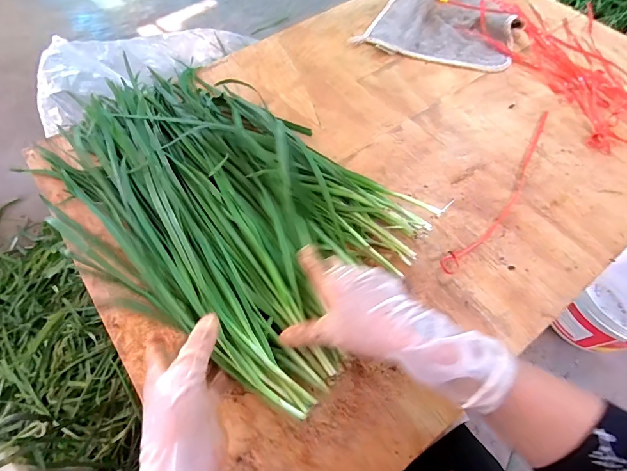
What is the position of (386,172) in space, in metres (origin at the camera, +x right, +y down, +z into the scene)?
(0.098, -0.085, 0.492)

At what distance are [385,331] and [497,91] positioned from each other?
18.82 inches

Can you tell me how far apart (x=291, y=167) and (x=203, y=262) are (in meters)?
0.148

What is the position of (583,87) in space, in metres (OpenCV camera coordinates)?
(0.412, -0.225, 0.555)

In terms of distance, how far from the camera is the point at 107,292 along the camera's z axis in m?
0.408

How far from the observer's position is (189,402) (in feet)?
0.818

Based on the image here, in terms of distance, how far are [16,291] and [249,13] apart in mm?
1471

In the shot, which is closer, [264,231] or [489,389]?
[489,389]

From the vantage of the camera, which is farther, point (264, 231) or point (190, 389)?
point (264, 231)

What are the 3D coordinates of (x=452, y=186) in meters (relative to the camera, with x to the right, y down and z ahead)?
(0.182, -0.064, 0.477)

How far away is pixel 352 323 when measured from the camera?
0.944 ft

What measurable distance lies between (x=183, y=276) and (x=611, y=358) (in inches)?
40.66

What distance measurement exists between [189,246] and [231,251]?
0.046 metres

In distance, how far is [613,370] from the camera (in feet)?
2.856

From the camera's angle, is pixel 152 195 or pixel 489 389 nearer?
pixel 489 389

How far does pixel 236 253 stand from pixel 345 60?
41.2 centimetres

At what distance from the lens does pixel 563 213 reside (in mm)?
457

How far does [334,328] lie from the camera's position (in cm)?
30.1

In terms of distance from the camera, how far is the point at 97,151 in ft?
1.557

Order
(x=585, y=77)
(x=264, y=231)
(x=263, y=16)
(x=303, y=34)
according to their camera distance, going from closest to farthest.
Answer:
(x=264, y=231)
(x=585, y=77)
(x=303, y=34)
(x=263, y=16)

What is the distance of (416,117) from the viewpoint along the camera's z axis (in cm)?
54.0

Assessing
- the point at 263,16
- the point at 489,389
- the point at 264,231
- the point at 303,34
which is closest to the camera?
the point at 489,389

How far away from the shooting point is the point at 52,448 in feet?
2.172
